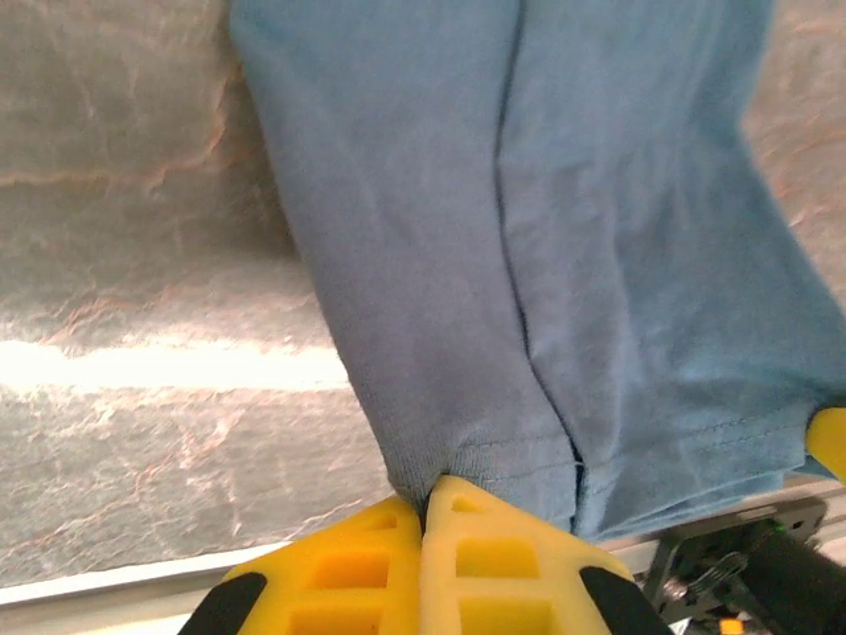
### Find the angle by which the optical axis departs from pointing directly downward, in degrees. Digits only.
34

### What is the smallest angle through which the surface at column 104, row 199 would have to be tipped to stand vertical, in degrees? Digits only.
90

